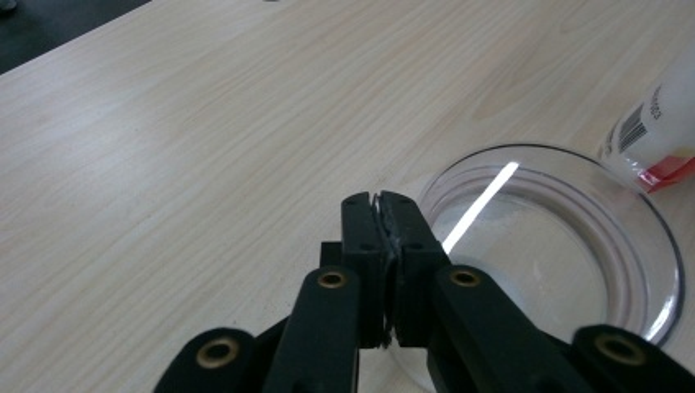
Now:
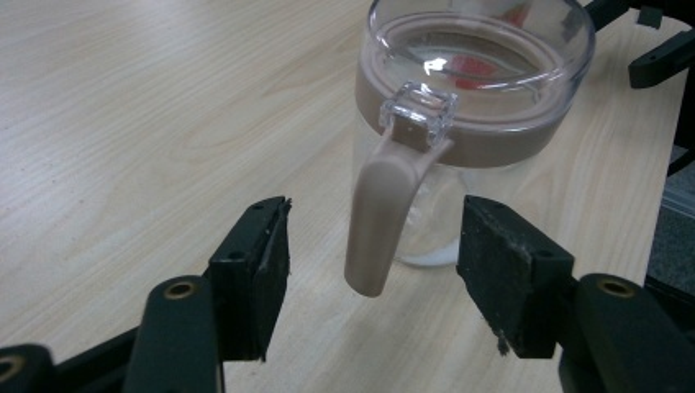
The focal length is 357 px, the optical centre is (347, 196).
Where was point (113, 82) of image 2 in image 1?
[242, 158]
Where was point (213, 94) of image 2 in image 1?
[347, 177]
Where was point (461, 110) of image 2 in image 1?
out of view
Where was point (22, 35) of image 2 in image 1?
[144, 92]
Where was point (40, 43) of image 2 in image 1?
[162, 102]
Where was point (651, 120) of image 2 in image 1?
out of view
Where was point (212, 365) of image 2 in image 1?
on the gripper
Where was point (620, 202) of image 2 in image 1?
out of view
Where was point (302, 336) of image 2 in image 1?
out of view
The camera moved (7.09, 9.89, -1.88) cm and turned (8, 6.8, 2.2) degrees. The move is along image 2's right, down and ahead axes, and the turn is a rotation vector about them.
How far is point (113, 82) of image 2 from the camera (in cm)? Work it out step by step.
Match in image 1: (242, 158)
Lens distortion: small
Without the rotation = (242, 158) rotated by (-8, -6.8, -2.2) degrees = (194, 213)
Disparity in y = 213 − 82 = 131 px
Pixels from centre = 213 − 196 = 17 px
Depth = (focal length × move down − pixels from centre × move ahead) / disparity = (357 × 9.89 − 17 × (-1.88)) / 131 = (3530.73 − (-31.96)) / 131 = 3562.69 / 131 = 27.2 cm
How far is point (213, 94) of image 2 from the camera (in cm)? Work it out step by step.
Match in image 1: (347, 177)
Lens distortion: small
Without the rotation = (347, 177) rotated by (-8, -6.8, -2.2) degrees = (305, 228)
Disparity in y = 228 − 94 = 134 px
Pixels from centre = 228 − 196 = 32 px
Depth = (focal length × move down − pixels from centre × move ahead) / disparity = (357 × 9.89 − 32 × (-1.88)) / 134 = (3530.73 − (-60.16)) / 134 = 3590.89 / 134 = 26.8 cm
